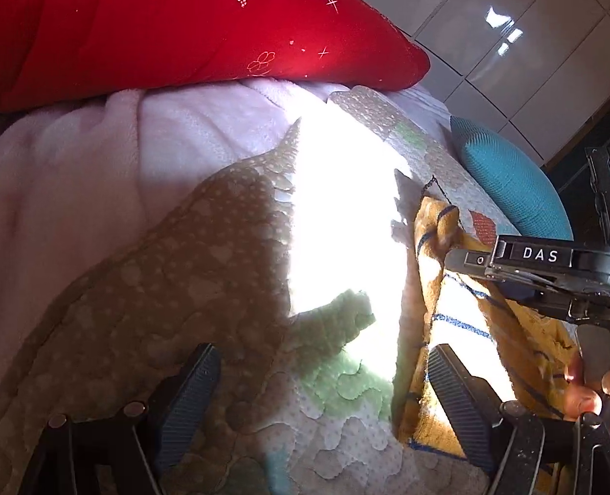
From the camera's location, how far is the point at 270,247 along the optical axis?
0.175 meters

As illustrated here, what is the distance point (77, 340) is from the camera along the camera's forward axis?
3.52 inches

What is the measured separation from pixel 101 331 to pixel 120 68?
18.5 cm

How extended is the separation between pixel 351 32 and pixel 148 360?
0.429 m

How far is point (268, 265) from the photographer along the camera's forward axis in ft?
0.546

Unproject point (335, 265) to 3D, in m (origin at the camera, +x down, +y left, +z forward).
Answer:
(0.012, -0.020, 0.195)

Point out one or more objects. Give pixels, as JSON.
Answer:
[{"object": "pale fleece blanket", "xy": [58, 181]}]

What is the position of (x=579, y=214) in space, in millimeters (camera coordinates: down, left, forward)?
(-417, -2985, 2255)

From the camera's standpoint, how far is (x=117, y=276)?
11.6 centimetres

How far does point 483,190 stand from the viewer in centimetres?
50.9

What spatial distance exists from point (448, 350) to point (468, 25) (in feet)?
7.084

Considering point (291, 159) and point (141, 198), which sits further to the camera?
point (291, 159)

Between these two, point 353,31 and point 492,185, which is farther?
point 492,185

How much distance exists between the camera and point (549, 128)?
4.790ft

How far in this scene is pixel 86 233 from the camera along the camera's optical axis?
0.395 ft

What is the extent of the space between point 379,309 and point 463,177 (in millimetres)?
408

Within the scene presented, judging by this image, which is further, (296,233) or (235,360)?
(296,233)

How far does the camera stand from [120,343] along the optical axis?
9.9 centimetres
